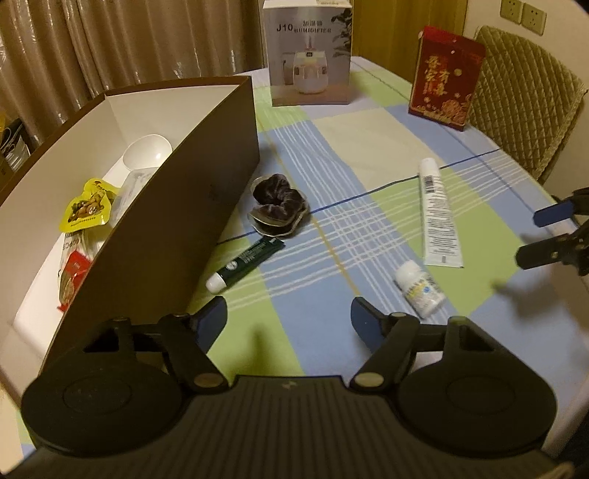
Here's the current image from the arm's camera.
Operator: farther from camera: the spot at pixel (404, 126) than the spot at pixel (333, 160)?
Robot: Yep.
Operator: Work out how far the spot at pixel (475, 222) is from the camera's viewpoint.
Robot: 27.1 centimetres.
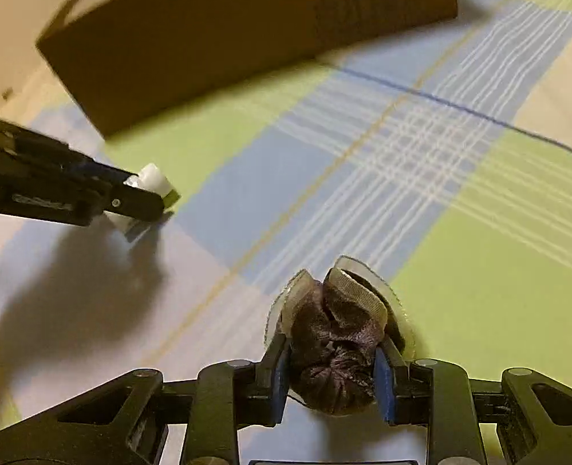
Operator: farther from camera: the spot at pixel (89, 252) than the spot at pixel (161, 326)?
Robot: Yep.
Operator: Work out how far the spot at pixel (307, 283) is from the camera's viewpoint.
Robot: 13.5 centimetres.
